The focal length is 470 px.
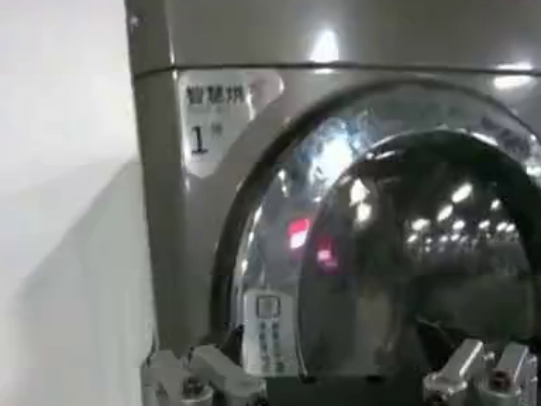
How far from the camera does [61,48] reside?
1281 mm

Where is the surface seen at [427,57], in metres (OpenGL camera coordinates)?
(0.217, 0.200, -0.632)

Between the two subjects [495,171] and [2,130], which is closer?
[495,171]

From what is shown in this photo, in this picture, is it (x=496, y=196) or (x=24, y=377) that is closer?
(x=496, y=196)

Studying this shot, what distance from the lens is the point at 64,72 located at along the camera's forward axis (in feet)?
4.166

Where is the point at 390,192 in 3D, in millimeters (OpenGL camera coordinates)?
(168, 14, -637)

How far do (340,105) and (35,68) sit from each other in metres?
0.990

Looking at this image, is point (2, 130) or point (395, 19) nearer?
point (395, 19)

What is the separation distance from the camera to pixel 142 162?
54.8 cm

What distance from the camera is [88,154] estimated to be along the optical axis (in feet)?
4.071

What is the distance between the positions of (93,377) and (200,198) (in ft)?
2.655

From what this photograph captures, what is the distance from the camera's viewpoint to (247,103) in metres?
0.554

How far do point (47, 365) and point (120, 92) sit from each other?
2.326ft

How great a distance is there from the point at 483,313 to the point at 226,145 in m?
0.434

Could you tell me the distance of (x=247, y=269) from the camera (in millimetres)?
497

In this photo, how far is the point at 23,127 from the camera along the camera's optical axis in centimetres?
121.5

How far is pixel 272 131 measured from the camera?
55.5cm

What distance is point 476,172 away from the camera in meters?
0.639

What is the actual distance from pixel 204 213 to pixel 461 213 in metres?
0.367

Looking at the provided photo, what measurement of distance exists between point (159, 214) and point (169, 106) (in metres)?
0.122

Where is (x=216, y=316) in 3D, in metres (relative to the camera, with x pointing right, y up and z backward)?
(-0.058, -0.124, -0.511)
